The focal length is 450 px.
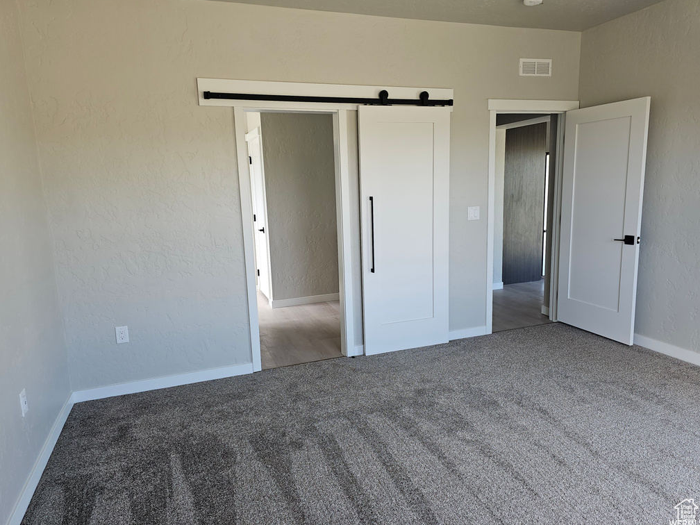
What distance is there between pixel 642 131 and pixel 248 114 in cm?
460

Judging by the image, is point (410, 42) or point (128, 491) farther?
point (410, 42)

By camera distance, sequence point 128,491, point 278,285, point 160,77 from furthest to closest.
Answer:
point 278,285, point 160,77, point 128,491

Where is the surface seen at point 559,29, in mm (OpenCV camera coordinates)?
(1894, -2107, 4101)

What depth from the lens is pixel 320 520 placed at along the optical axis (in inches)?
78.1

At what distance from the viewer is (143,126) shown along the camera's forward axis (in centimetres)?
313

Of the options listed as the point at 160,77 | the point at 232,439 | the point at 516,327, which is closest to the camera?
the point at 232,439

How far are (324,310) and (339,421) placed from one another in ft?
9.12

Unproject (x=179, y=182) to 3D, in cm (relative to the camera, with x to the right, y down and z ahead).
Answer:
(-123, -57, 326)

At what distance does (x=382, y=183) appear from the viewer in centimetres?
372

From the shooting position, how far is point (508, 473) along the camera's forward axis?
88.8 inches

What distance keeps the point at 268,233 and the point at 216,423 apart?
3063mm

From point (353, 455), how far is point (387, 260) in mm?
1771

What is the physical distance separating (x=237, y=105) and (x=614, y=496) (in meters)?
3.25

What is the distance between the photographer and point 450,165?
3973 mm

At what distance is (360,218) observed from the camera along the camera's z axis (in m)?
3.75

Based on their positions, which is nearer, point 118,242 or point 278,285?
point 118,242

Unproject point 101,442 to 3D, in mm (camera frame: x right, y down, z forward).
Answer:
(-1465, 1056, 2667)

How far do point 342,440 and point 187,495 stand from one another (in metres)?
0.85

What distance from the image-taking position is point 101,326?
126 inches

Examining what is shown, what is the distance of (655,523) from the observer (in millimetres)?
1908

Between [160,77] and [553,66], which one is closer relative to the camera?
[160,77]

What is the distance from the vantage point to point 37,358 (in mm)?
2514
